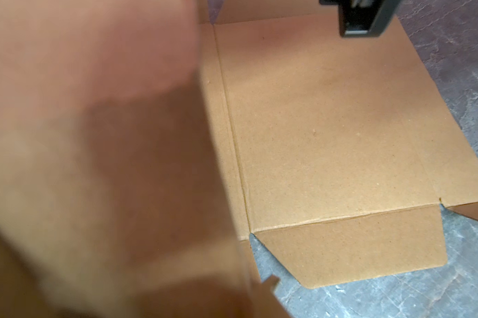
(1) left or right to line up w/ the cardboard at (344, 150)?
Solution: Right
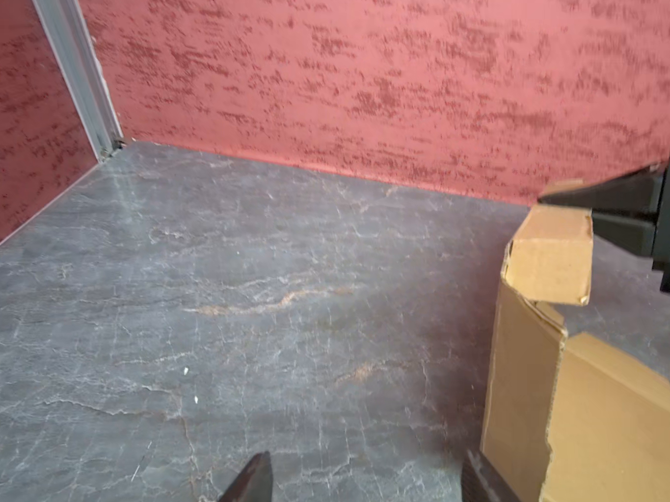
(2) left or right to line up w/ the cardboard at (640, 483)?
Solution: Right
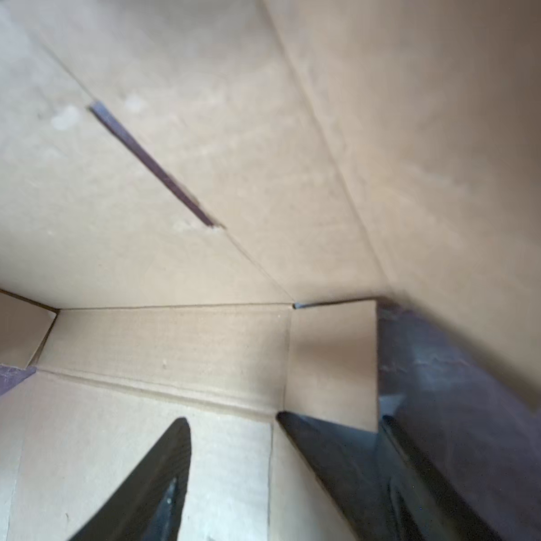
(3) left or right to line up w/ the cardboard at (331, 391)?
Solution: Right
